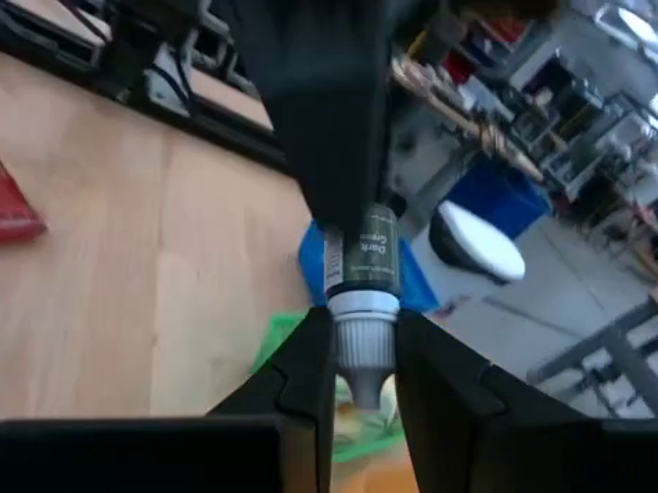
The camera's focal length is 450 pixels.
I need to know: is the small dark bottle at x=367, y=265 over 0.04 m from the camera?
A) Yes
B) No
A)
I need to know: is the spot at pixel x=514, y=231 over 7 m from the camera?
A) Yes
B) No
B)
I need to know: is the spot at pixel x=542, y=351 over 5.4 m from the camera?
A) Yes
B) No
B)
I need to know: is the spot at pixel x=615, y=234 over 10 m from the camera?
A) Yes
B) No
B)
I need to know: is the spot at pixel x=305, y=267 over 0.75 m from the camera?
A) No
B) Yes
A)
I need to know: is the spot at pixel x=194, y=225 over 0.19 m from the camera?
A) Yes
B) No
A)
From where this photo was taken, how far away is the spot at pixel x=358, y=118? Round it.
0.1 m
